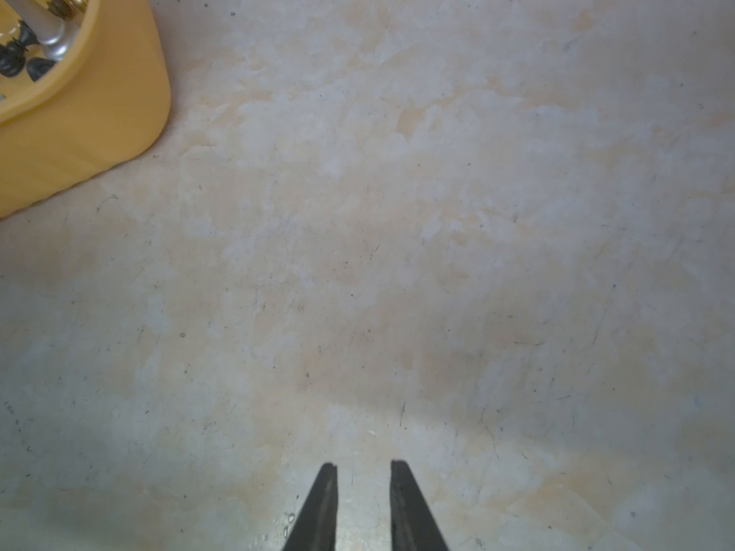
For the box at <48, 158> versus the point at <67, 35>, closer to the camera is the box at <48, 158>.
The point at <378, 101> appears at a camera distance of 19 cm.
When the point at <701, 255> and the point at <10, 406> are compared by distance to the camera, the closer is the point at <701, 255>.
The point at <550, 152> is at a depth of 17 cm.
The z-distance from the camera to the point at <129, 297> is 19 cm.
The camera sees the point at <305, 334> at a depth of 17 cm.
